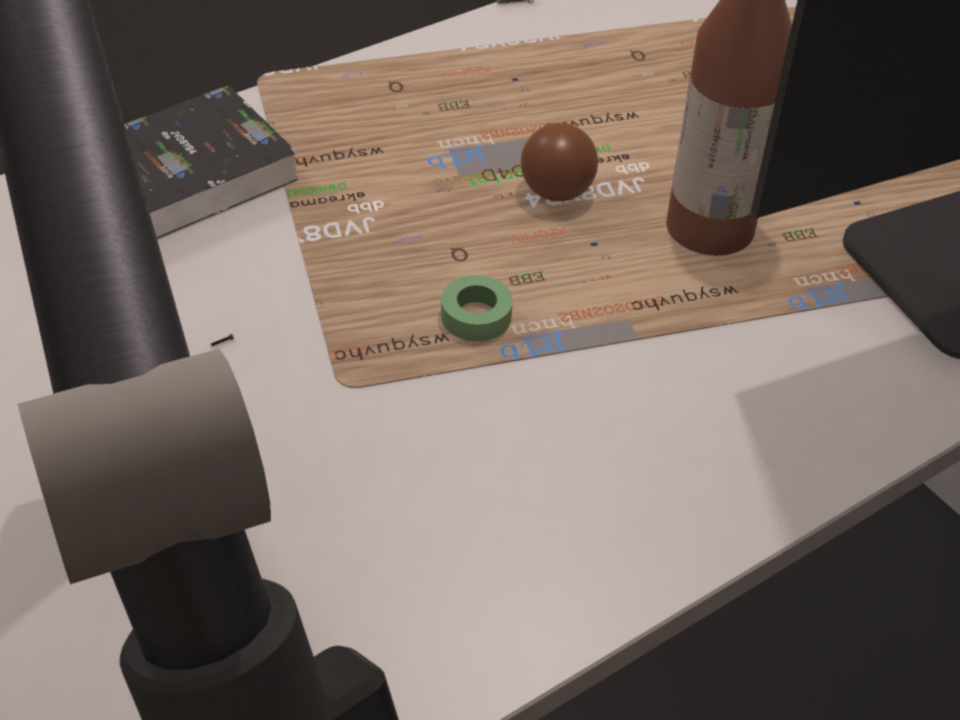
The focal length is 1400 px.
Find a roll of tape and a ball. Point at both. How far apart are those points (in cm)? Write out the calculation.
Roll of tape: at (476, 322), depth: about 108.5 cm
Ball: at (559, 162), depth: about 116.9 cm
Difference across the image: about 15.2 cm
Depth difference = 116.9 - 108.5 = 8.4 cm
Distance = sqrt(difference across the image^2 + depth difference^2) = sqrt(15.2^2 + 8.4^2) = 17.4 cm
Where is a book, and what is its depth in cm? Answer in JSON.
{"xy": [206, 158], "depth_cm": 119.6}
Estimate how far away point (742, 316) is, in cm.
112.6
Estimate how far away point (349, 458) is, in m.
1.01
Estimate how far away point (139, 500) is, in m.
0.45
